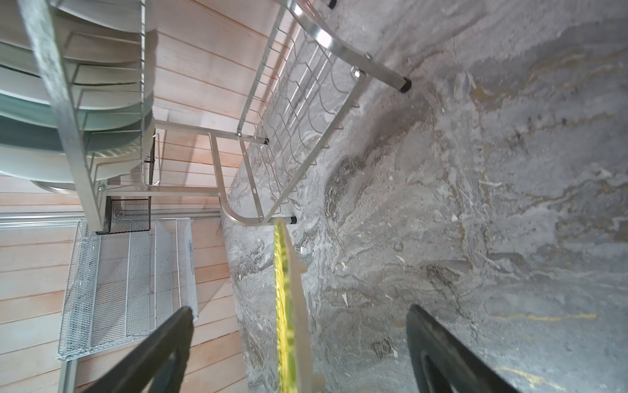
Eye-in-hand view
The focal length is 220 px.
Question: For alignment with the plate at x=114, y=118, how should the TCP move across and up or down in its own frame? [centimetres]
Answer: It's 20.2 centimetres left and 5.1 centimetres up.

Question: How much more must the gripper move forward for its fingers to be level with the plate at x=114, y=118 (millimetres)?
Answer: 179 millimetres from the fingertips.

